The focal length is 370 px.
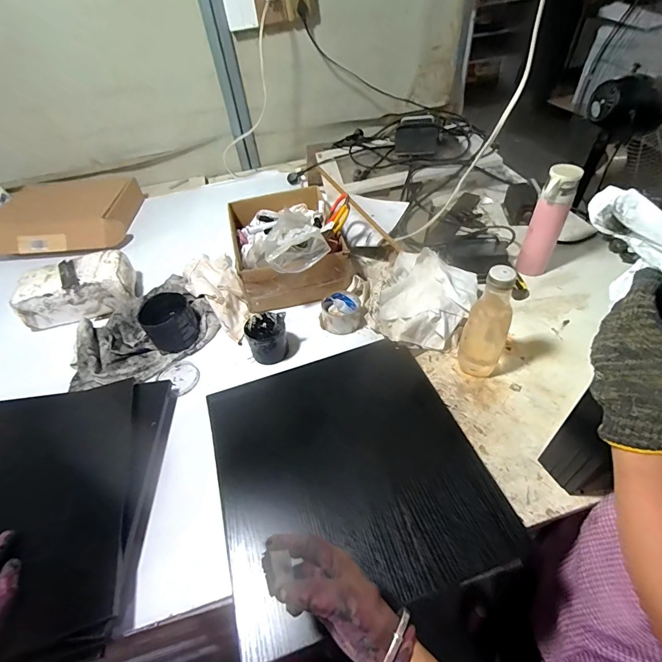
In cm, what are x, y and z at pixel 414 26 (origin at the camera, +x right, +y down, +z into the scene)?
(29.3, -107.3, 131.3)

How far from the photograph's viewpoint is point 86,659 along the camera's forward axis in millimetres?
450

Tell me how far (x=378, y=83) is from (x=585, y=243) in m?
0.97

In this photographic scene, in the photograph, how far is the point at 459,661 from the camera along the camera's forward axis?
110.6 centimetres

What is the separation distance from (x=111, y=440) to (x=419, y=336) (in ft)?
2.00

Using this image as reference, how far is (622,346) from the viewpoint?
34.8cm

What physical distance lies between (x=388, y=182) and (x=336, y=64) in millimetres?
585

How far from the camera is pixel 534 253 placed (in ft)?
2.96

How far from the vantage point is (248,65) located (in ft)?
4.09

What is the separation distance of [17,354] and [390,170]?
1.67 m

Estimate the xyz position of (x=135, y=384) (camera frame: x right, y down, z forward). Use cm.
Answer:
(-38.0, 10.4, 72.3)

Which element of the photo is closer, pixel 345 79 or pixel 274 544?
pixel 274 544

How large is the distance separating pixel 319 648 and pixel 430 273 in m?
0.69

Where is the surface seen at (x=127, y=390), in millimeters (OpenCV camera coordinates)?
(-386, 113, 708)

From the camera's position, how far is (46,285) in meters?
0.90

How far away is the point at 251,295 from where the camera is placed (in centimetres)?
84.1

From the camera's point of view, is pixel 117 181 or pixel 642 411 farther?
pixel 117 181

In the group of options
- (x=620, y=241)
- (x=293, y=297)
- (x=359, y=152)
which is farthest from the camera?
(x=359, y=152)

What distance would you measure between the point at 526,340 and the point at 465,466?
0.34 meters

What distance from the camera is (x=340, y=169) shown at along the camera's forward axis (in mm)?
1229

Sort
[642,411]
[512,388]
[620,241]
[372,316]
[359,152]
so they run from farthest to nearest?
1. [359,152]
2. [372,316]
3. [512,388]
4. [620,241]
5. [642,411]

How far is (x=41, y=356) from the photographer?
1.61 m
